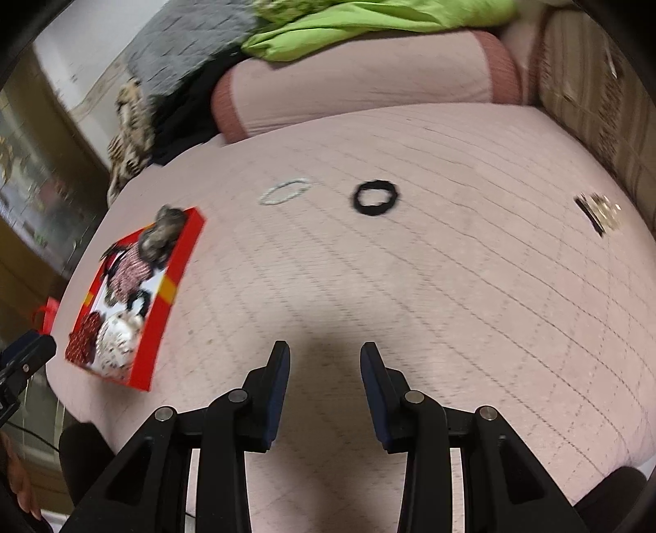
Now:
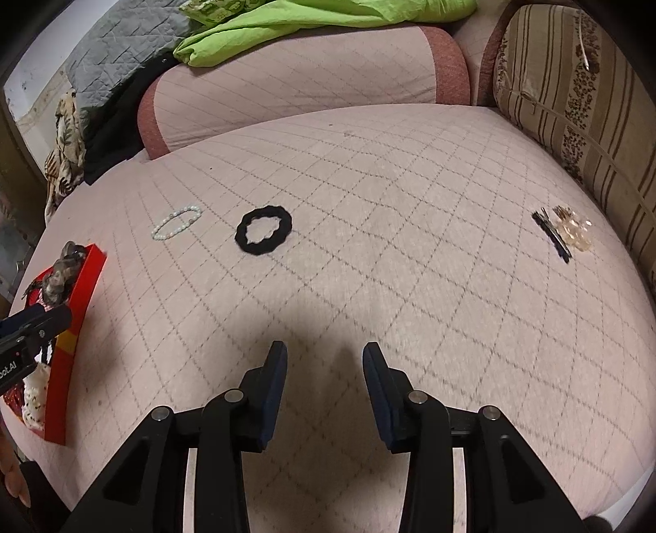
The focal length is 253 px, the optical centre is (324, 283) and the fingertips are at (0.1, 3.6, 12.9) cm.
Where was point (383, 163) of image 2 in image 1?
[462, 154]
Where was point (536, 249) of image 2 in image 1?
[578, 224]
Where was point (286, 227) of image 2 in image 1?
[394, 196]
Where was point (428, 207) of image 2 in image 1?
[499, 189]
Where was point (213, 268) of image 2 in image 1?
[334, 225]
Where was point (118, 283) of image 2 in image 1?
[227, 240]
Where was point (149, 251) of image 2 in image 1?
[260, 213]
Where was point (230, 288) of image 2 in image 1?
[354, 239]
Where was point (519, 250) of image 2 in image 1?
[565, 223]
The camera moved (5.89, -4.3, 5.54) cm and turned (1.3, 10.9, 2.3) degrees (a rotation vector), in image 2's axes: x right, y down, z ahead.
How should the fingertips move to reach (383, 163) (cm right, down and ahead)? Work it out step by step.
Same point in image 1: (462, 154)
Lens distortion: too large to triangulate
Depth by eye: about 25.9 cm
Right of the camera: about 6.8 cm
Down from the camera: about -13.6 cm
Offset = (right, down, depth) - fingertips = (6.8, -13.6, 25.9) - (0.1, 3.6, 12.9) = (6.7, -17.2, 13.0) cm
Would the fingertips close on that exact spot? no
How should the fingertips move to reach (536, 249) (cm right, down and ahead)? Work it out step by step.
Same point in image 1: (578, 224)
Lens distortion: too large to triangulate
Depth by eye: about 16.8 cm
Right of the camera: about 19.4 cm
Down from the camera: about -3.1 cm
Offset = (right, down, depth) - fingertips = (19.4, -3.1, 16.8) - (0.1, 3.6, 12.9) = (19.3, -6.7, 3.9) cm
Would the fingertips close on that exact spot? no
